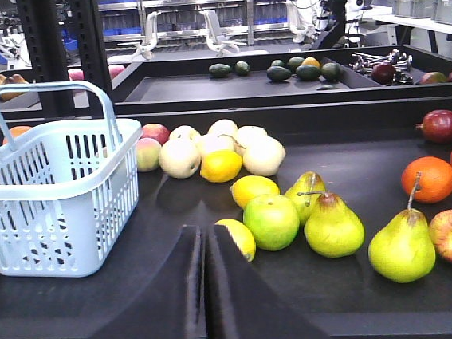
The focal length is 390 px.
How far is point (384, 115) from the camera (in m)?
0.99
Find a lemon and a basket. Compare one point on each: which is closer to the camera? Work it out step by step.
Lemon: at (240, 234), depth ≈ 53.2 cm
Basket: at (53, 195), depth ≈ 46.2 cm
Depths: 46.2 < 53.2
Closer to the camera: basket
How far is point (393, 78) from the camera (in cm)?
134.7
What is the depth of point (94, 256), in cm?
53.6
